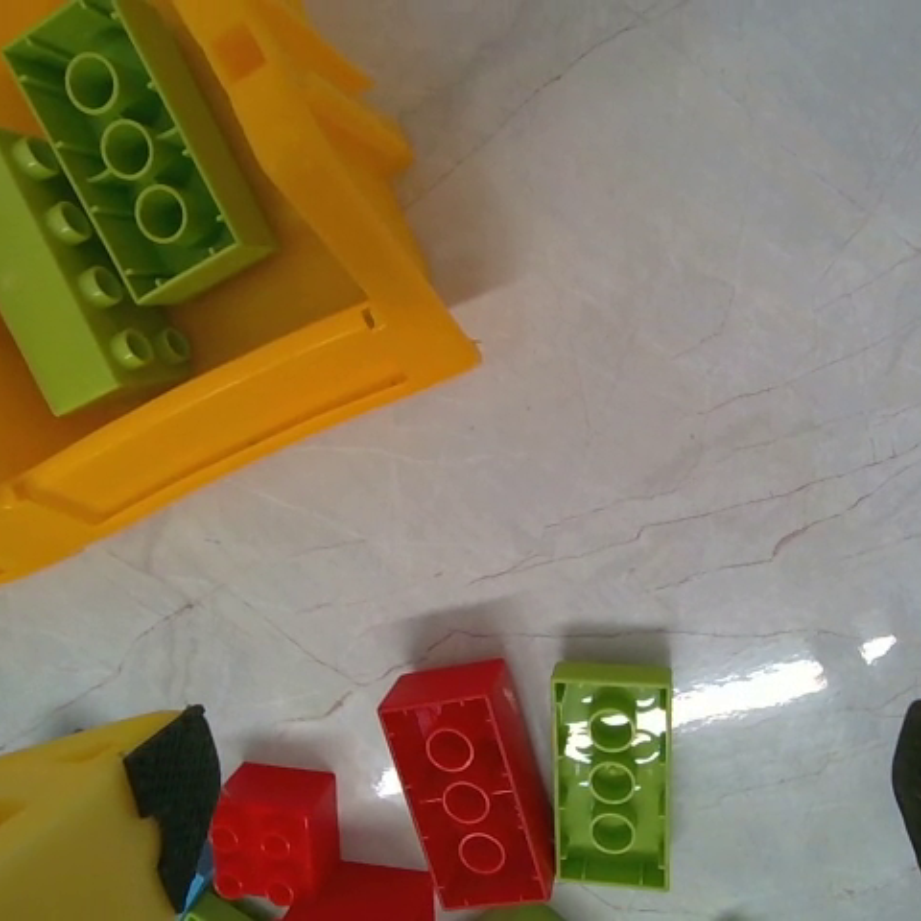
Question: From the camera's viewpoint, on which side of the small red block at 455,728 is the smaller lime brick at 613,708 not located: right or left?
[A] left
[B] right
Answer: A

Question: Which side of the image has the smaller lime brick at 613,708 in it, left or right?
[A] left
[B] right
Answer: B

